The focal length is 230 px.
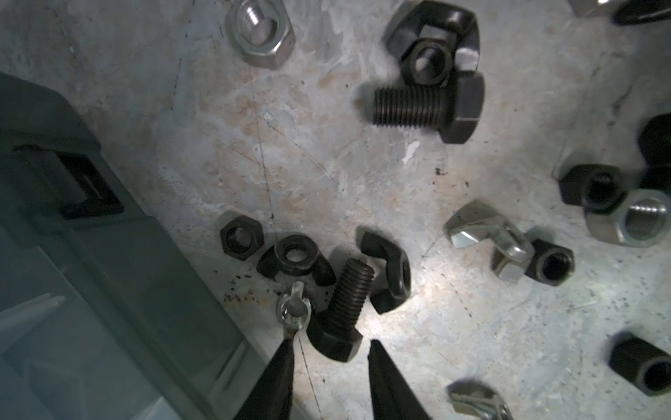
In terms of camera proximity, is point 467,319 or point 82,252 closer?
point 82,252

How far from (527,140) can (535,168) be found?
1.3 cm

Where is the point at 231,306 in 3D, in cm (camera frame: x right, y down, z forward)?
(-5.4, 4.7, 12.8)

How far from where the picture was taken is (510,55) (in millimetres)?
105

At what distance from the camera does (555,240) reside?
0.380 ft

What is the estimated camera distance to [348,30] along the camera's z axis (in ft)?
0.348

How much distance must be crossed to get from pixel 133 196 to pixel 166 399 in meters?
0.091

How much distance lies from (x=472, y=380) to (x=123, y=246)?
18.0 centimetres

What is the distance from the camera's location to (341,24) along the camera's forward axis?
0.347 ft

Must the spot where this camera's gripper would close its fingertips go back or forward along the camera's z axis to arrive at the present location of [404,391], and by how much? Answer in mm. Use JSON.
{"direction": "back", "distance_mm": 28}

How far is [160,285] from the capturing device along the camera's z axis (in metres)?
0.099

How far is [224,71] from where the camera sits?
0.110m

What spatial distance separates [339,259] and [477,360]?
9.1 cm

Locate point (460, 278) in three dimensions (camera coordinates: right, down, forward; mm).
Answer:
(66, 30, 120)

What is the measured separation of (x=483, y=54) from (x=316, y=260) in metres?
0.115

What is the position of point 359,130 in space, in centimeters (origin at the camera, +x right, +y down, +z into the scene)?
(1.3, -3.7, 11.2)

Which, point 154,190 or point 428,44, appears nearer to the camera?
point 428,44

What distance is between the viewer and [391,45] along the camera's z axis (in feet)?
0.341

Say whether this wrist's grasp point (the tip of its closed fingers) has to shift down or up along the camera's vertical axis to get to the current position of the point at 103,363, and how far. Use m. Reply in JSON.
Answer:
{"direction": "down", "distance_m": 0.018}

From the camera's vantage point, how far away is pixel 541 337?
0.123 metres

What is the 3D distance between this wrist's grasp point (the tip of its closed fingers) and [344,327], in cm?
1.7

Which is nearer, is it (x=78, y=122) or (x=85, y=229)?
(x=85, y=229)

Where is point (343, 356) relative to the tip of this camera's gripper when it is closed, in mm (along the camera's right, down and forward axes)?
(6, 8, 11)

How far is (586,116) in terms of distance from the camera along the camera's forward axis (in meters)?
0.107

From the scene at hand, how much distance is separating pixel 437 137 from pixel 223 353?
0.446 ft
